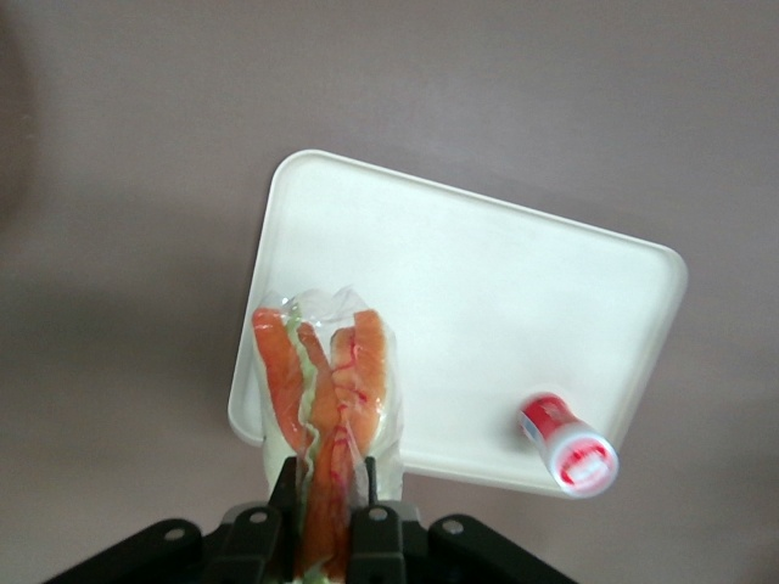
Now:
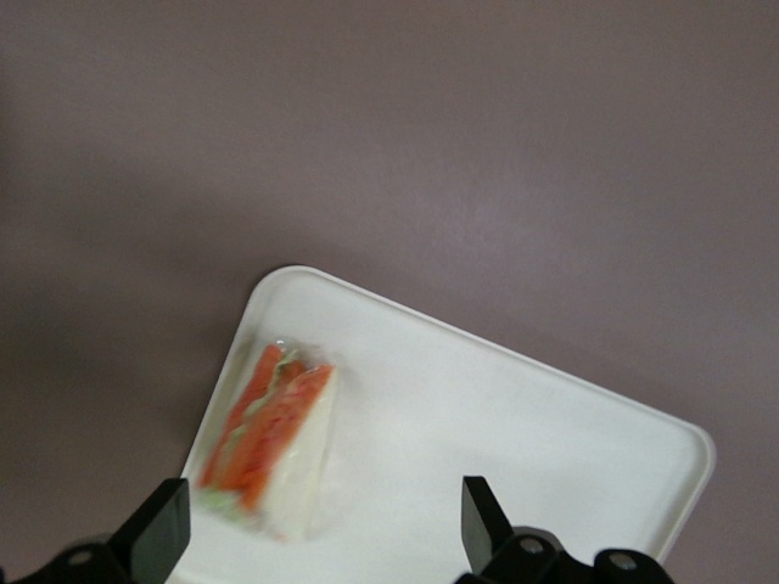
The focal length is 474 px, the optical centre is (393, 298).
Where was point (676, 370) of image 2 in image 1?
[641, 199]
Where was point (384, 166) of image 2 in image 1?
[364, 52]
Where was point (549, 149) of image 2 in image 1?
[505, 14]
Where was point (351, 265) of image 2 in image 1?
[350, 146]
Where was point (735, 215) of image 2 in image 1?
[679, 50]
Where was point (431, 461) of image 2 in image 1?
[443, 306]
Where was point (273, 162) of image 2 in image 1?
[269, 64]
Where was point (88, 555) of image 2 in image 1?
on the gripper
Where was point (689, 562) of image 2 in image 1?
[671, 363]
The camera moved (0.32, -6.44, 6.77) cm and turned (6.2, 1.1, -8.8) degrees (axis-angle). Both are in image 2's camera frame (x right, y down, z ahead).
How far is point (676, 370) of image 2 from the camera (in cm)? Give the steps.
Match in image 1: (641, 199)
Lens distortion: small
Without the rotation = (641, 199) rotated by (-6.2, -1.1, 8.8) degrees = (635, 289)
Disparity in y = 289 - 370 = -81 px
Pixels from centre = 289 - 298 = -9 px
Depth = (focal length * move down - pixels from centre * move ahead) / disparity = (474 * (-6.44) - (-9) * 6.77) / (-81) = (-3052.56 - (-60.93)) / (-81) = -2991.63 / (-81) = 36.9 cm
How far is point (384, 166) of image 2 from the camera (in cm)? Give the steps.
Match in image 1: (364, 52)
Lens distortion: small
Without the rotation = (364, 52) rotated by (-6.2, -1.1, 8.8) degrees = (389, 111)
Disparity in y = 111 - 166 = -55 px
Pixels from centre = 111 - 298 = -187 px
Depth = (focal length * move down - pixels from centre * move ahead) / disparity = (474 * (-6.44) - (-187) * 6.77) / (-55) = (-3052.56 - (-1265.99)) / (-55) = -1786.57 / (-55) = 32.5 cm
